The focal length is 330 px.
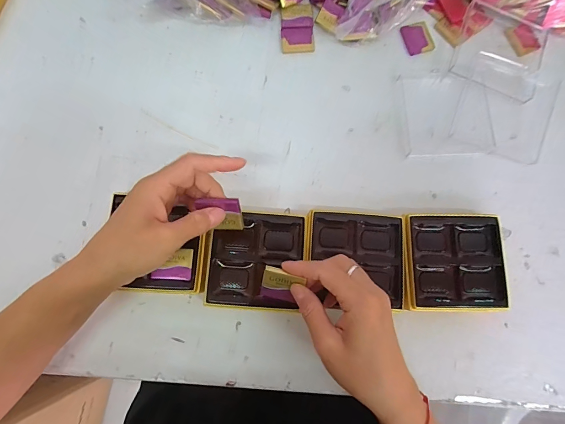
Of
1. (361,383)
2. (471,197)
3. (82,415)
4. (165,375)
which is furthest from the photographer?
(82,415)

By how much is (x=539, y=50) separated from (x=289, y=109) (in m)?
0.32

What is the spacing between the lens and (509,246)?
14.63 inches

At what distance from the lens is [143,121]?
1.288 ft

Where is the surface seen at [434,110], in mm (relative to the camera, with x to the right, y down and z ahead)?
(179, -119, 393)

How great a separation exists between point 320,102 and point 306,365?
296mm

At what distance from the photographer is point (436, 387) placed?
1.111 ft

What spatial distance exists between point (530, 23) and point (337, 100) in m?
0.26

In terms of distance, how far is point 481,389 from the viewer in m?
0.34

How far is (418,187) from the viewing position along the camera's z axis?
38.3 cm

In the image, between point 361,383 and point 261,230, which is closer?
point 361,383

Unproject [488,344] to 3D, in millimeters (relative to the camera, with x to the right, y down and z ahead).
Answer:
(214, 138, 349)

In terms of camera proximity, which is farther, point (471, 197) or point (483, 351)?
point (471, 197)

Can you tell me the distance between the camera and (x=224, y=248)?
0.34 meters

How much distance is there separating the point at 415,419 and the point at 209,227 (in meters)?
0.22

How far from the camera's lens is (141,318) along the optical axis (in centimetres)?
34.8

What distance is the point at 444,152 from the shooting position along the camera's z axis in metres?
0.39

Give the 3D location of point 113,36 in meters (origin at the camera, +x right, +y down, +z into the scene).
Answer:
(-0.211, -0.218, 0.417)

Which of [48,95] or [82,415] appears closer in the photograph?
[48,95]

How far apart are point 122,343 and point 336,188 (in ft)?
0.92

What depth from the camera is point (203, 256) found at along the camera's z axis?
1.093 feet

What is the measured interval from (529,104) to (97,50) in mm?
519

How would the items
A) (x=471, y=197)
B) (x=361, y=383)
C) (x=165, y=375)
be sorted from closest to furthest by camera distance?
(x=361, y=383), (x=165, y=375), (x=471, y=197)
